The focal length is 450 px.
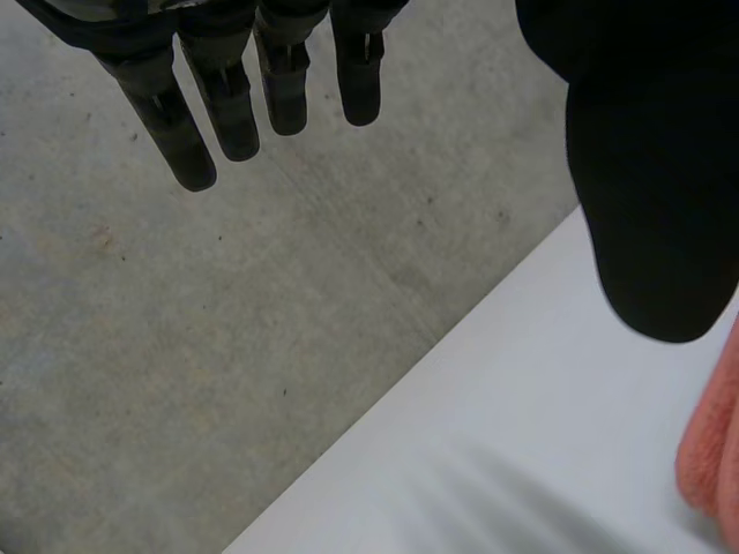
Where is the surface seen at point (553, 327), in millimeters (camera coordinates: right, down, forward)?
(185, 47, 458)

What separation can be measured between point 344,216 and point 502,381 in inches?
13.19

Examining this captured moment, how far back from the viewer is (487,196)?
0.712m

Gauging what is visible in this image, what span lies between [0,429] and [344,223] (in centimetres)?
50.3

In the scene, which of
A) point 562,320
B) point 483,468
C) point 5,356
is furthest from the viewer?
point 5,356

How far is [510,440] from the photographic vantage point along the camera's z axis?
1.158 ft

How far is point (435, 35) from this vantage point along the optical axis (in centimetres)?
70.4

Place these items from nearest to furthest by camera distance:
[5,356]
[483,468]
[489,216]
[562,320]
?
[483,468] < [562,320] < [5,356] < [489,216]

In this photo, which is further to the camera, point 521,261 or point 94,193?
point 521,261

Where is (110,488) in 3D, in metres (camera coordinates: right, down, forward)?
(-0.332, 0.265, 0.572)

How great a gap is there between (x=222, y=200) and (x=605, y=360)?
500 mm

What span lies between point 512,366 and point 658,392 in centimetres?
16.8

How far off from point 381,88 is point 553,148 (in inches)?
11.84

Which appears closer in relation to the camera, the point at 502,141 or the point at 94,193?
the point at 94,193

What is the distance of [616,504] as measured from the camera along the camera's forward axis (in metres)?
0.244

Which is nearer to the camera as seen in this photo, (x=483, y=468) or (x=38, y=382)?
(x=483, y=468)

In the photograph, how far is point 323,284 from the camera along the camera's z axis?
0.647 meters

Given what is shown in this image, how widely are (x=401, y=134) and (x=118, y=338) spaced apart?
48.6cm

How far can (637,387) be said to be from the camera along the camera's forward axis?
30.4 cm

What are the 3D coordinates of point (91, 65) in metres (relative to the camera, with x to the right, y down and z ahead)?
(-0.365, -0.283, 0.588)

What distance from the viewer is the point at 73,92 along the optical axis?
58.1cm

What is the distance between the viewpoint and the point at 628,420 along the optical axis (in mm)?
286

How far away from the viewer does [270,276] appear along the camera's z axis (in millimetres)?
630
